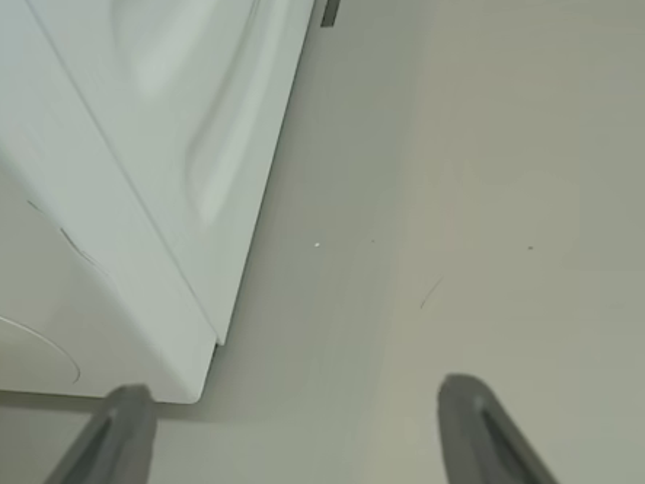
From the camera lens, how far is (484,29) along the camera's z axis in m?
0.61

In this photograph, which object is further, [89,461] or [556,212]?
[556,212]

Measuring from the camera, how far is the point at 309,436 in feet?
1.35

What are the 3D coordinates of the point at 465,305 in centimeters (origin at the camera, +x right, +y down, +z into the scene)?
(9.0, 4.0, 44.8)

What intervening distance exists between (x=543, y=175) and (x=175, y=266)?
0.878 ft

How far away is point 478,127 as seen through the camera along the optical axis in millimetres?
541

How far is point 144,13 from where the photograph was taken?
0.34m

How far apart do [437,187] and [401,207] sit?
3.0 cm

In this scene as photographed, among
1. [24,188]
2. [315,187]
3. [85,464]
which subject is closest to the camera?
[85,464]

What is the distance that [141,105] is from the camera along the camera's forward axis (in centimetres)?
33.9

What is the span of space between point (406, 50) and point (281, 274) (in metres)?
0.24

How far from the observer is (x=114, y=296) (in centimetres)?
32.0

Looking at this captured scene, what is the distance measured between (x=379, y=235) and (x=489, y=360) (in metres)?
0.12

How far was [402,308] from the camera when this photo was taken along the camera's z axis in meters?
0.46

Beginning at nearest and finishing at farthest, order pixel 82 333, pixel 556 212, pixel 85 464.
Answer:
pixel 85 464
pixel 82 333
pixel 556 212

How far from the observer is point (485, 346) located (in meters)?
0.43

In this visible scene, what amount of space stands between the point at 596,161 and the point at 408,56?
7.15 inches

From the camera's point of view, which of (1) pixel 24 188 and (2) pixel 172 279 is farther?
(2) pixel 172 279

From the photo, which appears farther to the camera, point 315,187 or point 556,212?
point 315,187

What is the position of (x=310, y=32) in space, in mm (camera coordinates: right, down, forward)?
(-9, -180, 644)

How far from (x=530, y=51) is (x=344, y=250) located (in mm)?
231

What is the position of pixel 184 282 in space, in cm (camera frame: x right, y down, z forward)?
(-7.3, 2.2, 38.3)

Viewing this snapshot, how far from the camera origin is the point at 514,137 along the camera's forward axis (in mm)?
527
